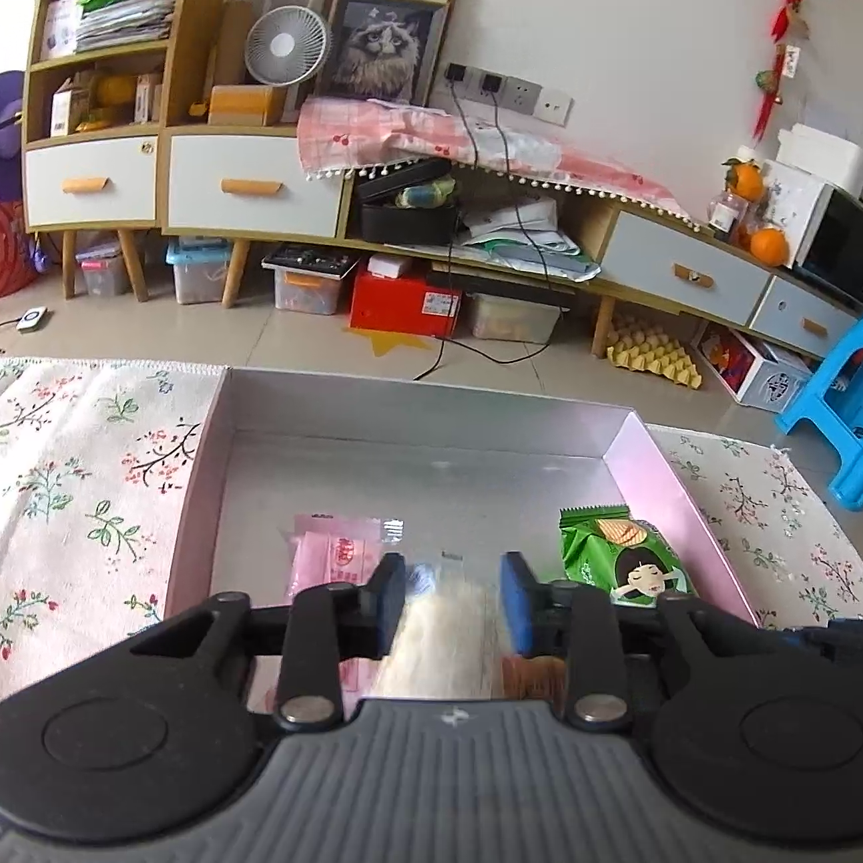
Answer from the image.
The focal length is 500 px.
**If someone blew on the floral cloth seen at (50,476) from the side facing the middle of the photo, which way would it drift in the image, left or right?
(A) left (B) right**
(A)

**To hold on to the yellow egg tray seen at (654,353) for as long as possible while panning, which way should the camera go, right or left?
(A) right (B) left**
(A)

